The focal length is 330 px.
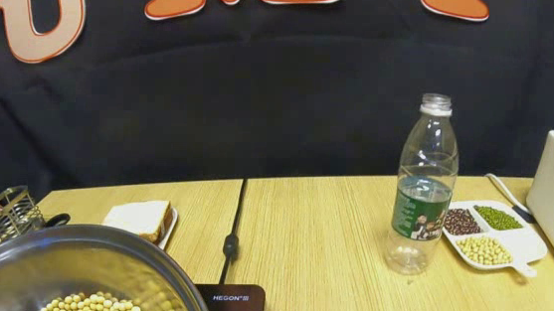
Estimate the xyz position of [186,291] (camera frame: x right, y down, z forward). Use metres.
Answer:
(-0.044, 0.073, 0.136)

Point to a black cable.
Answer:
[232, 237]

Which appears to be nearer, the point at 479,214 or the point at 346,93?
the point at 479,214

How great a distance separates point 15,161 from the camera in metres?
0.618

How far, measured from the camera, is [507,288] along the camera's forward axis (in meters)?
0.280

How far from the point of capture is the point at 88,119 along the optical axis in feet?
1.967

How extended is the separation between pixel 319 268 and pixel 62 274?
0.912ft

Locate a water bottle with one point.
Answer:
(422, 184)

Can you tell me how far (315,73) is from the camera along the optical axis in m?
0.576

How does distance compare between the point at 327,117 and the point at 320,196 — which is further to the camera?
the point at 327,117

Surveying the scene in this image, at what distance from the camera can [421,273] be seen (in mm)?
329

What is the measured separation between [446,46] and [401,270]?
49.4 centimetres

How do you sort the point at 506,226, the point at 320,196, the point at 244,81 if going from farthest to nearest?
the point at 244,81
the point at 320,196
the point at 506,226

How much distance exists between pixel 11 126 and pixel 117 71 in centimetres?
33.7

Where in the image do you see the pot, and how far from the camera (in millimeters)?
[12, 293], 169 millimeters

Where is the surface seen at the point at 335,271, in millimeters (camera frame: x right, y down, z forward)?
(71, 151, 345)

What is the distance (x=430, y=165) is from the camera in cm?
27.8

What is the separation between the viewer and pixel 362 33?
54.3 cm

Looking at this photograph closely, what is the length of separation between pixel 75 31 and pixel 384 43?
59.6 cm

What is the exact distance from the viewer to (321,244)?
1.293 ft
